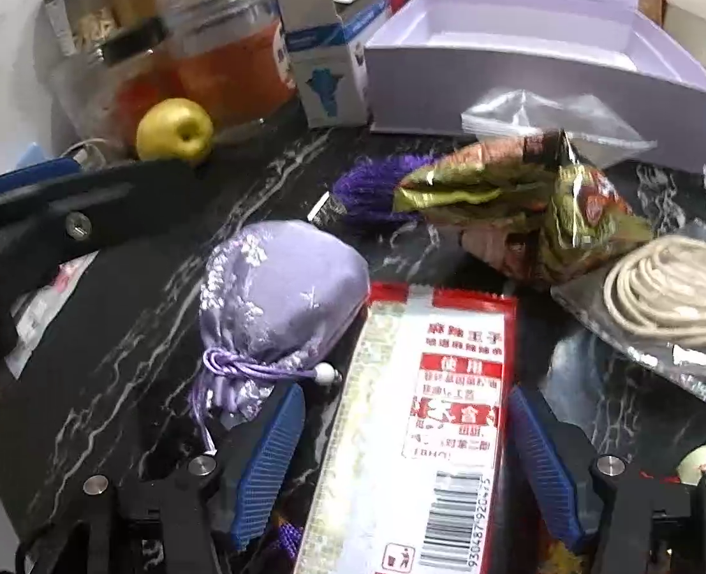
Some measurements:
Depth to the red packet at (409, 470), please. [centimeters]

10.2

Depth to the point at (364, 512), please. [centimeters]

9.6

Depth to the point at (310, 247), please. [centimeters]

13.8

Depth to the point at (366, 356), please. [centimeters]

13.2

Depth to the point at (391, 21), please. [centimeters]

22.8

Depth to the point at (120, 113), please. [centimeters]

25.8

